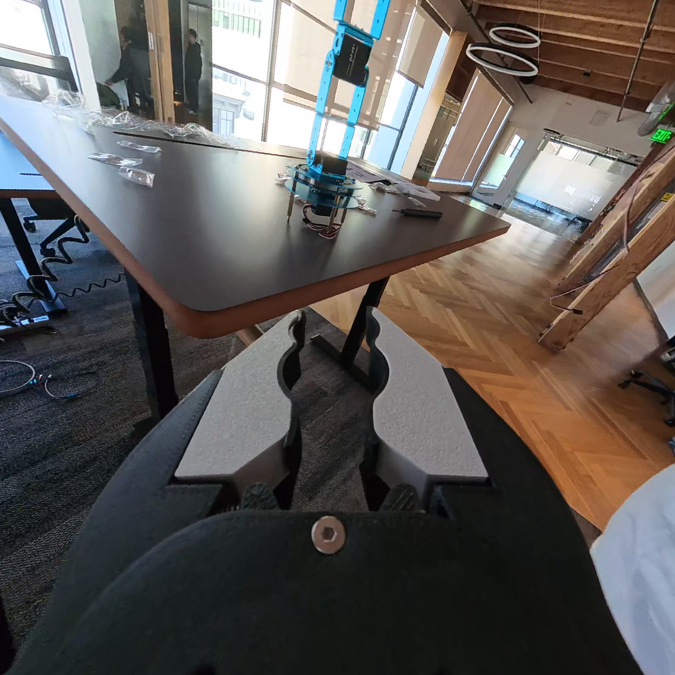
**Where along the depth axis is the point at (22, 405), counting from the camera? Roughly is fine.**
1.12 metres

**The point at (674, 177) vs the point at (50, 351): is the first one farther from the camera?**
Yep

**Guess how far the point at (86, 410) is from the lens. Roughly is fine.**
1.17 metres

**Compare the point at (591, 465) with the point at (102, 411): which one is closer to the camera?**
The point at (102, 411)

**Could you estimate how far the point at (134, 245) is from the camera? Roughly is fine.**
0.28 metres

